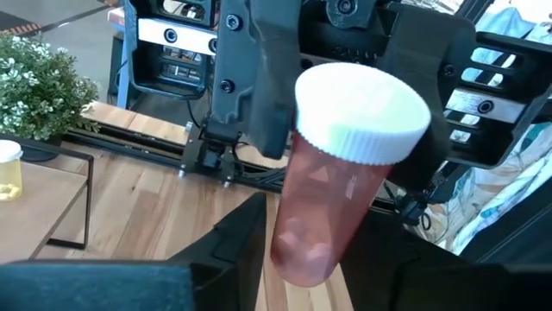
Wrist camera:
<question>If I'm looking through this camera, how far away is the surface at (x=250, y=207)?</question>
<answer>About 89 mm</answer>
<question>Identify whichever of the surface at (x=469, y=206) and the surface at (x=187, y=59) lies farther from the camera.</question>
<answer>The surface at (x=469, y=206)</answer>
<question>What's the spatial distance between the surface at (x=341, y=58) and the surface at (x=228, y=173)?</question>
<answer>About 551 mm</answer>
<question>Which is nearer to us in this shot, the surface at (x=228, y=173) or the surface at (x=341, y=41)?</question>
<answer>The surface at (x=341, y=41)</answer>
<question>Find the distance between the surface at (x=469, y=206) and the surface at (x=187, y=59).</question>
<answer>About 2717 mm</answer>
<question>what depth is the surface at (x=241, y=66) at</question>
<answer>About 127 mm</answer>
<question>In this picture, how far from the camera is the surface at (x=341, y=58)?</question>
<answer>About 131 mm</answer>
